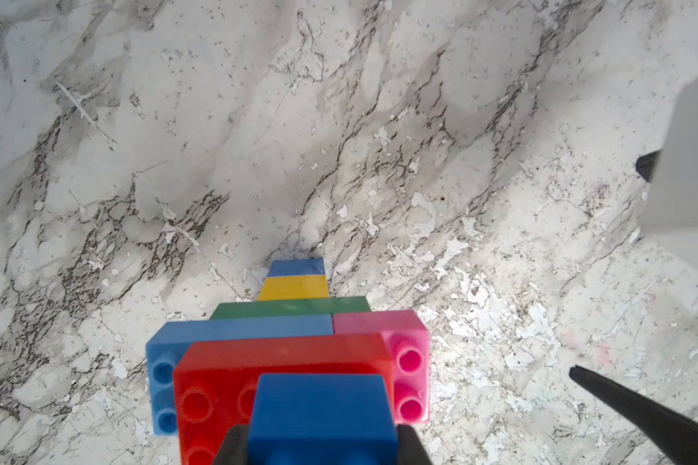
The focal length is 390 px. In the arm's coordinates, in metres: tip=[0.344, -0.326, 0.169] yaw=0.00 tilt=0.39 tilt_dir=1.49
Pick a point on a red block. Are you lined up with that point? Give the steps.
Red block: at (219, 369)
Going straight down, the gripper lands at: (312, 442)
Offset right in the image ~ -0.023 m
Offset up in the image ~ 0.014 m
Image right, in the arm's axes = (cos(yaw), sin(yaw)) = (cos(0.00), sin(0.00)) = (1.000, 0.000)
Image up, in the arm's axes = (-sin(yaw), cos(yaw)) = (0.000, 1.000)
Move = offset right * image right + offset up * image up = -0.023 * (1.000, 0.000) + 0.014 * (0.000, 1.000) = (-0.023, 0.014) m
Goal = tip + move = (0.344, -0.326) + (-0.023, 0.014) = (0.321, -0.312) m
Distance to move = sqrt((-0.023)**2 + 0.014**2) = 0.027 m
Lined up (within 0.02 m)? 0.027 >= 0.02, so no
